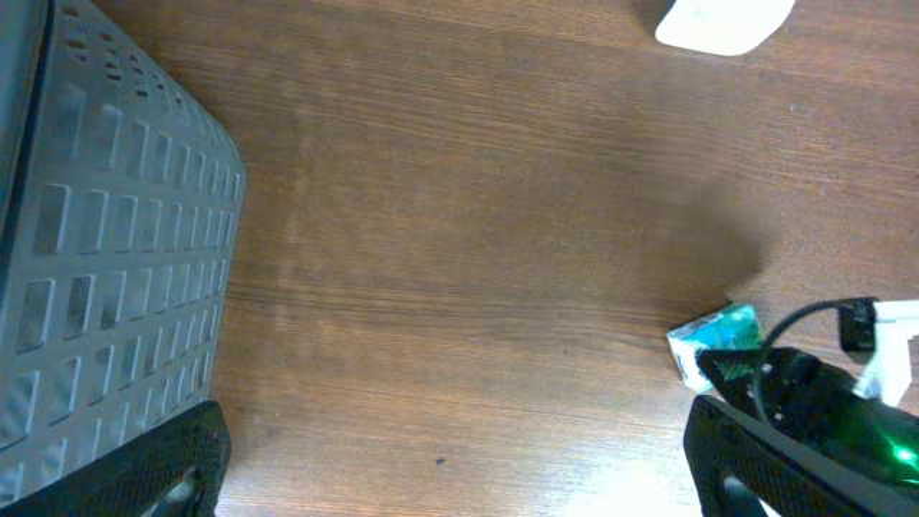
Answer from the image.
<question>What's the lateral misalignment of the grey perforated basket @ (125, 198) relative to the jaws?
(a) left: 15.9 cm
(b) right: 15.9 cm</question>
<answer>(a) left: 15.9 cm</answer>
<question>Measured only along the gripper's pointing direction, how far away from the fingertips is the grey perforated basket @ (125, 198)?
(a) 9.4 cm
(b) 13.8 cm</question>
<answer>(b) 13.8 cm</answer>
